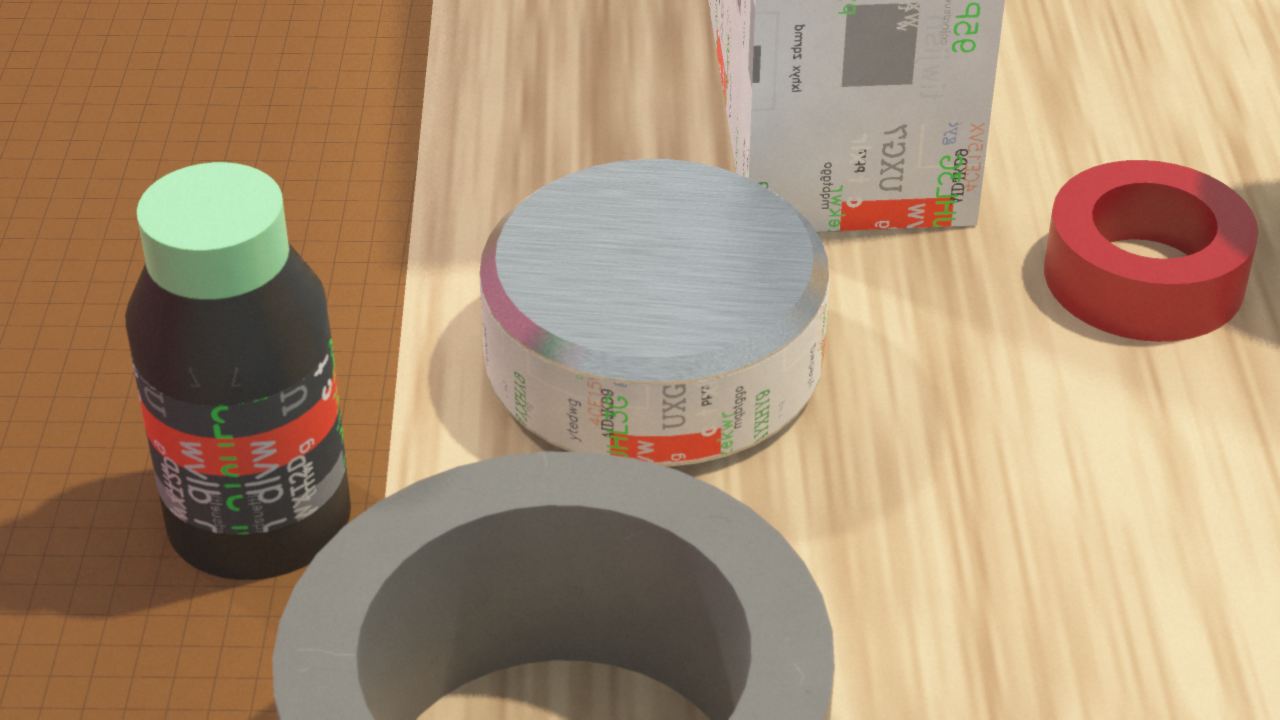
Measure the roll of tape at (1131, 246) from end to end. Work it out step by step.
Physical size ≈ 5.1 cm
Opposite edges: (1049, 230), (1250, 270)
Size in the image = √((1250 − 1049)² + (270 − 230)²) = 205 px
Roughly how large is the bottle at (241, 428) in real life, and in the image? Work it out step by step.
Physical size ≈ 9.7 cm
Opposite edges: (204, 164), (263, 578)
Size in the image = √((263 − 204)² + (578 − 164)²) = 418 px
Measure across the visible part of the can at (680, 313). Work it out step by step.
Physical size ≈ 8.2 cm
Opposite edges: (481, 313), (826, 313)
Size in the image = 826 − 481 = 345 px
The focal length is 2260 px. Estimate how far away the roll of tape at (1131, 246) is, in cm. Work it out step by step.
Distance from the camera = focal length × physical size ÷ size in the image = 2260 × 5.1 ÷ 205 = 56.2 cm
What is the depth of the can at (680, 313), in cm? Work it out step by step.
Distance from the camera = focal length × physical size ÷ size in the image = 2260 × 8.2 ÷ 345 = 53.7 cm
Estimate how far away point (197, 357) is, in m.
0.47
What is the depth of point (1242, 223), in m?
0.58
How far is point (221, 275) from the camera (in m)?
0.46
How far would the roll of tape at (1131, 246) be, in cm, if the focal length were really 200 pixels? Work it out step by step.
Distance from the camera = focal length × physical size ÷ size in the image = 200 × 5.1 ÷ 205 = 5.0 cm
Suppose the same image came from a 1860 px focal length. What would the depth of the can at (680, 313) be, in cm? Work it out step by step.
Distance from the camera = focal length × physical size ÷ size in the image = 1860 × 8.2 ÷ 345 = 44.2 cm
